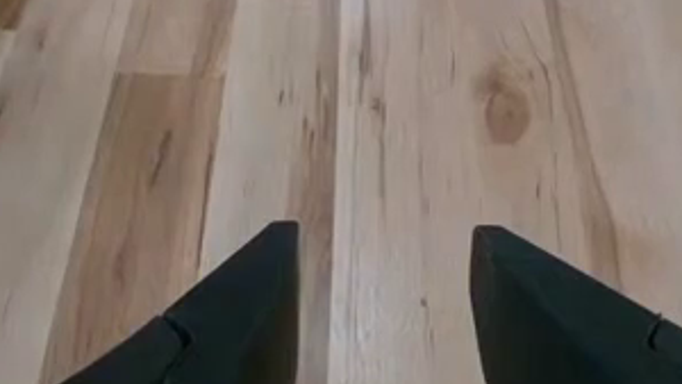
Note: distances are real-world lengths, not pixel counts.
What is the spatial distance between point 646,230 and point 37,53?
24.0cm

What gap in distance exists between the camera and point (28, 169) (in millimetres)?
259

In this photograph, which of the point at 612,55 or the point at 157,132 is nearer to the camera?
the point at 157,132

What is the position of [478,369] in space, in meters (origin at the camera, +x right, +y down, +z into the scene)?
(0.042, 0.055, 0.234)

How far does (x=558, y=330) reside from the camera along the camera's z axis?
0.076 metres

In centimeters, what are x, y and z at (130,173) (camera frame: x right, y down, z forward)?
(-7.5, -0.7, 26.1)

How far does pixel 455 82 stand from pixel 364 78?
36 millimetres

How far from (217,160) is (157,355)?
0.202 m

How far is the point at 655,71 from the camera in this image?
30.1cm

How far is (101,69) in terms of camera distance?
0.284m

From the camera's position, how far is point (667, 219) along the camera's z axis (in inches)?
10.48

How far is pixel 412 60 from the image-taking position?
0.296 m

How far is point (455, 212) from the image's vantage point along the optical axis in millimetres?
262

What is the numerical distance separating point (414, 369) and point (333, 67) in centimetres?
12.3

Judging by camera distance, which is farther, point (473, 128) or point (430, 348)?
point (473, 128)

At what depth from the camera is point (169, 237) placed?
0.819 feet

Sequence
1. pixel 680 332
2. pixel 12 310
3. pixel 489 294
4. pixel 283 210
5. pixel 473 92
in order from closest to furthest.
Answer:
pixel 680 332 < pixel 489 294 < pixel 12 310 < pixel 283 210 < pixel 473 92

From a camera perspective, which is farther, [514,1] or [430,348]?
[514,1]

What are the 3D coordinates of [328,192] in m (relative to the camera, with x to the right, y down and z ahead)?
(-0.005, 0.000, 0.263)

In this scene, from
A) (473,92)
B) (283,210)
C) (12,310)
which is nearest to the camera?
(12,310)

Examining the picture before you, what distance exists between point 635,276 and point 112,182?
7.21 inches

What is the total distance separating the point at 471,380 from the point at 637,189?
0.098 meters

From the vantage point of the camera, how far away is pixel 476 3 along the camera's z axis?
0.315 metres
